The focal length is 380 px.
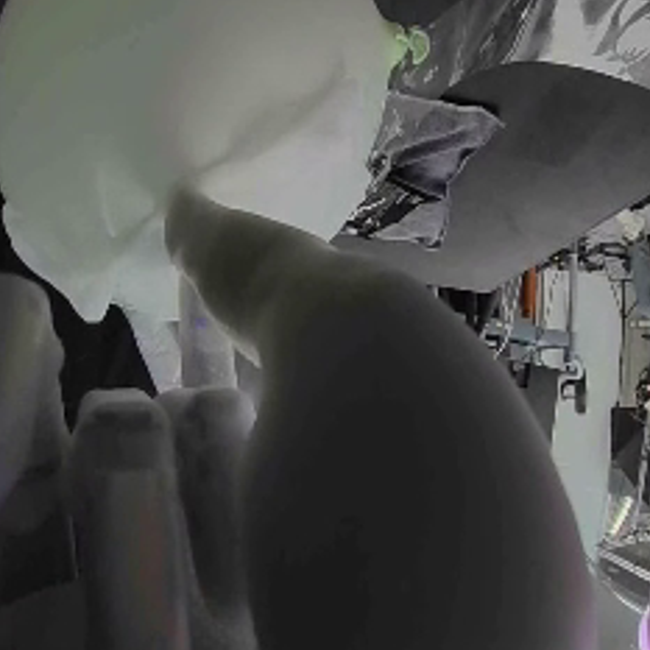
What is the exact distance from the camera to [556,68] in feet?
0.660

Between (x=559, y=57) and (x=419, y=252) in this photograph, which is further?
(x=419, y=252)

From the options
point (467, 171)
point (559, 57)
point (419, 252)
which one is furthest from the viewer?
point (419, 252)

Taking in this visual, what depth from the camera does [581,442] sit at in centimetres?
253.6

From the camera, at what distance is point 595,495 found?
8.139ft

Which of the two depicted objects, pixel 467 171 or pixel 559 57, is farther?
pixel 467 171

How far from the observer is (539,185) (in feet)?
1.091

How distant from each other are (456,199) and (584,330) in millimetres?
2870

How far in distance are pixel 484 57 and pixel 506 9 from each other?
0.035 meters

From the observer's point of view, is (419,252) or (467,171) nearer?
(467,171)

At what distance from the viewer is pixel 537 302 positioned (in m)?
1.612

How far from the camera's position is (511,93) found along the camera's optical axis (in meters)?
0.231

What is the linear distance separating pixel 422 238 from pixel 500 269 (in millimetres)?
177

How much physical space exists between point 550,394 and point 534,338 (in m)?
0.201

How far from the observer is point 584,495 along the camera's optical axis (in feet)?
8.206

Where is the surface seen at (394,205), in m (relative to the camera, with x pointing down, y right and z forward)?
(-0.096, 0.071, 0.370)

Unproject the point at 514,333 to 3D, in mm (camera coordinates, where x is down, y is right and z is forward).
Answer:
(19, 780, 1453)

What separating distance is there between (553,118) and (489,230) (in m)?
0.213

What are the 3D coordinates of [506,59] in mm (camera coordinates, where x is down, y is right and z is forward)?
(-131, 115, 202)

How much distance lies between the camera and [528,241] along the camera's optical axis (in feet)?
1.504

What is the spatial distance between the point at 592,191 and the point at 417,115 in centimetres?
20.0

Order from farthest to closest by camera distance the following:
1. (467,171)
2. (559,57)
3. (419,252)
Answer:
(419,252) → (467,171) → (559,57)

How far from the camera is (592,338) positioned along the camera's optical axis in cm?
255.8
